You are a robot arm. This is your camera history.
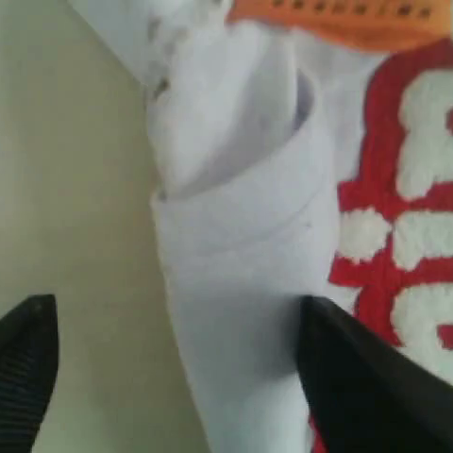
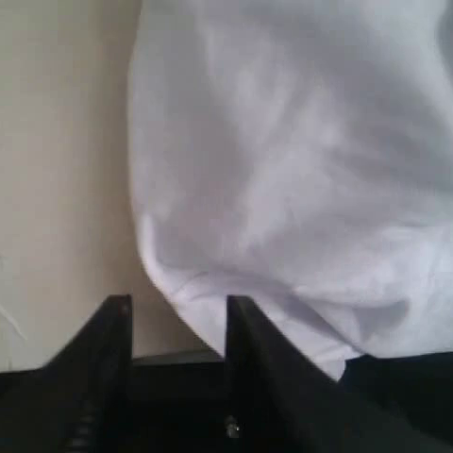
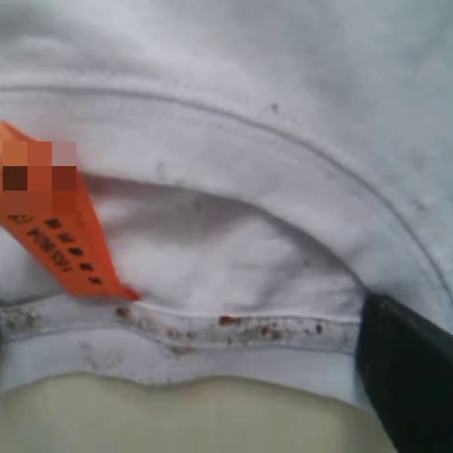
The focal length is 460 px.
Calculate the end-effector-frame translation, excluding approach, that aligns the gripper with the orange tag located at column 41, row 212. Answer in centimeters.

3.0 cm to the left and 3.6 cm up.

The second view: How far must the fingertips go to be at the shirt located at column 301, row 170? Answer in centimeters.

12.2 cm.

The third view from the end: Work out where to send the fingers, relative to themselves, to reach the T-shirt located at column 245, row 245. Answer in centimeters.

1.6 cm to the right, 2.2 cm up and 0.4 cm forward.

